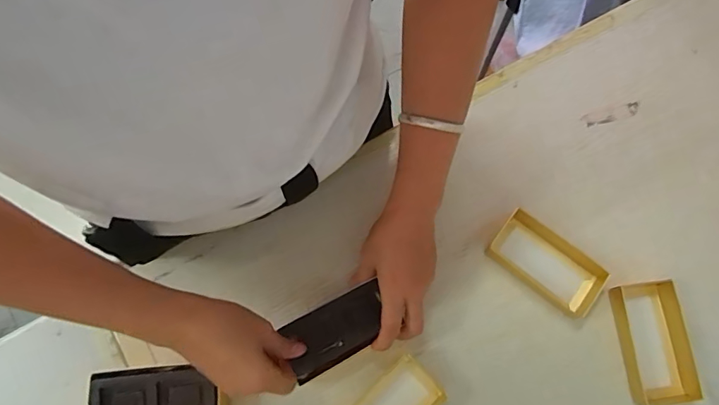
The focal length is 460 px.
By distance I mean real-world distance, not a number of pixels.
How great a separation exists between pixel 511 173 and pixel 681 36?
0.285 m

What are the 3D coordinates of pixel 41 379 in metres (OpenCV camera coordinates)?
(-0.305, 0.174, 0.483)

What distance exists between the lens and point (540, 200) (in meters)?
0.491

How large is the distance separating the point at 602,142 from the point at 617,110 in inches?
1.77

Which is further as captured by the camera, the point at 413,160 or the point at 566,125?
the point at 566,125

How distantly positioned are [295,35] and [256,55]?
0.078ft

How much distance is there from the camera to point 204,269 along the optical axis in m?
0.495

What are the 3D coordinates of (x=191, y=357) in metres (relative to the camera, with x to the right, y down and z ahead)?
(-0.126, 0.119, 0.365)

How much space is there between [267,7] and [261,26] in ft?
0.041

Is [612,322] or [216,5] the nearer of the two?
[216,5]

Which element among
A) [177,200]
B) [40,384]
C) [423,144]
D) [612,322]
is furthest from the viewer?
[40,384]

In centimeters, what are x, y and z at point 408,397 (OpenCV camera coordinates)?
(4.9, 19.2, 44.0)

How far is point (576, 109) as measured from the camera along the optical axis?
0.517 metres

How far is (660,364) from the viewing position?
42.4cm

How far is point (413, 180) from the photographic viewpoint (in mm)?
390

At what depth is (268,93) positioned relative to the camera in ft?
0.959

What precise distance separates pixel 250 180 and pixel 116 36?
0.126 meters

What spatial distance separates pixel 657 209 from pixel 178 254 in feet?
1.711

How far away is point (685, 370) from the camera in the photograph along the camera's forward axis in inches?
15.91

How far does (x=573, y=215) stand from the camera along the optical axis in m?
0.488

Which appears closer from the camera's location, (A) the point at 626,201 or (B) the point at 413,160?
(B) the point at 413,160

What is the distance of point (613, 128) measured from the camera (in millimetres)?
509

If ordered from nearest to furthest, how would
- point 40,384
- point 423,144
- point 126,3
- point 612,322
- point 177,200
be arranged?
point 126,3
point 177,200
point 423,144
point 612,322
point 40,384
